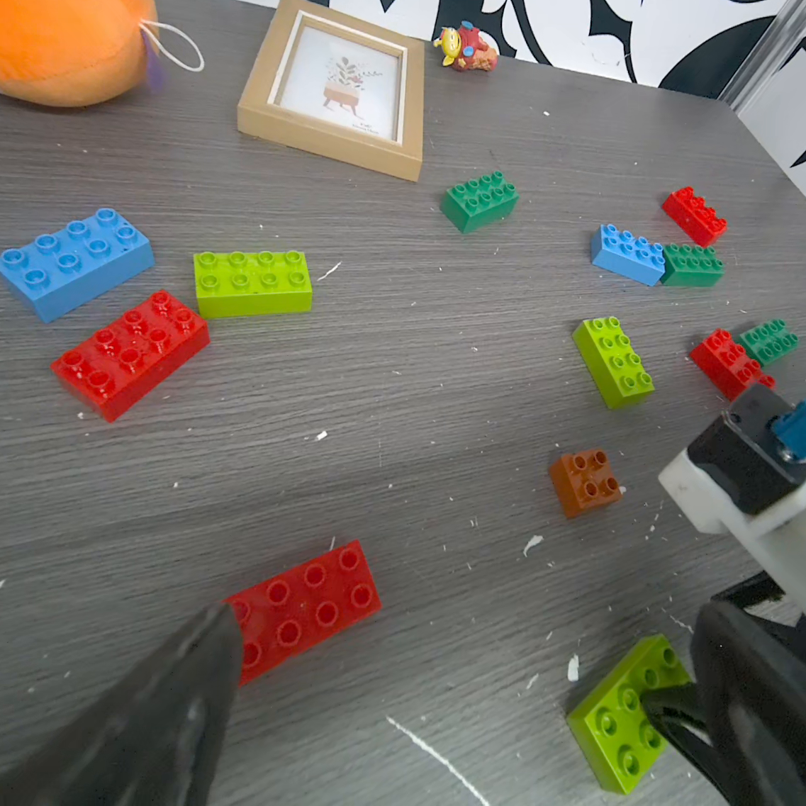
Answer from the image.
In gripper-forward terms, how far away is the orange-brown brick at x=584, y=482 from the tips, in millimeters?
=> 161
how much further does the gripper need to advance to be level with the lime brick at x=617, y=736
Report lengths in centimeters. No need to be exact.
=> 6
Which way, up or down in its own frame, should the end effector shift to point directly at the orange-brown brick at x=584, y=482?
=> down
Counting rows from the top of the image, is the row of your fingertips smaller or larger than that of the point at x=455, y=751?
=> smaller
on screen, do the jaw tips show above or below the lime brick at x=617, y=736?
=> above
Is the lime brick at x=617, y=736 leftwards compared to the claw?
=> no
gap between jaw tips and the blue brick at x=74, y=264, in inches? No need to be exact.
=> 11
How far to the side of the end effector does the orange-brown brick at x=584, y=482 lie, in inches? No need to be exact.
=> right 3
